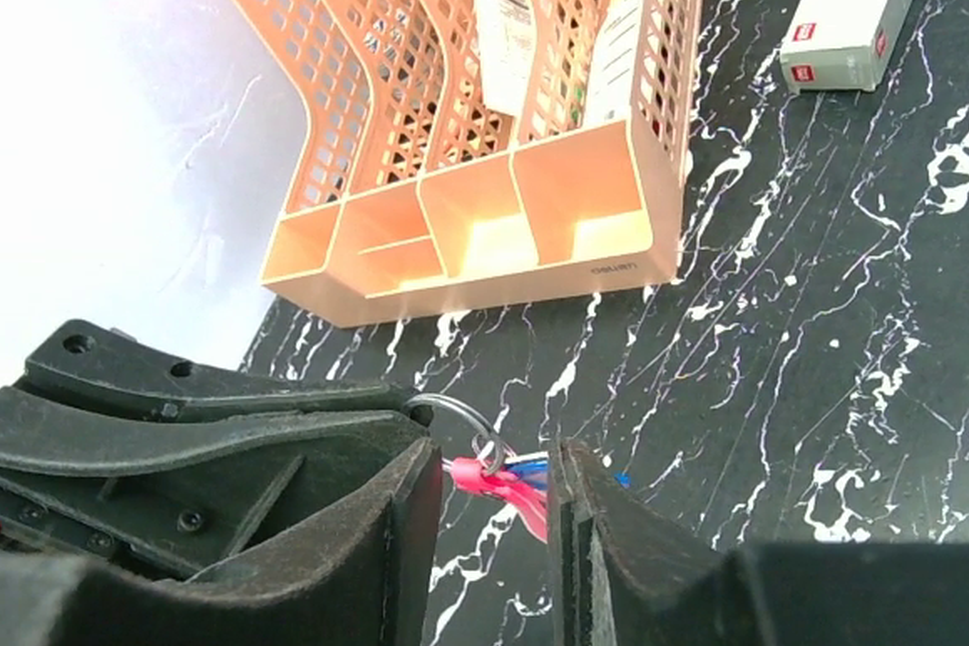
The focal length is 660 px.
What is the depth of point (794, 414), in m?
0.35
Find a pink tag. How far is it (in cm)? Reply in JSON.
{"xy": [502, 486], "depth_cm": 17.9}
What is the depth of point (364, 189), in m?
0.52
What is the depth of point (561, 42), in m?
0.48
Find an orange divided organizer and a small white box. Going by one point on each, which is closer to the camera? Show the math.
Orange divided organizer: pixel (432, 203), depth ≈ 47.0 cm
Small white box: pixel (849, 19), depth ≈ 38.8 cm
Compare the depths: 38.8 < 47.0
Closer to the camera: small white box
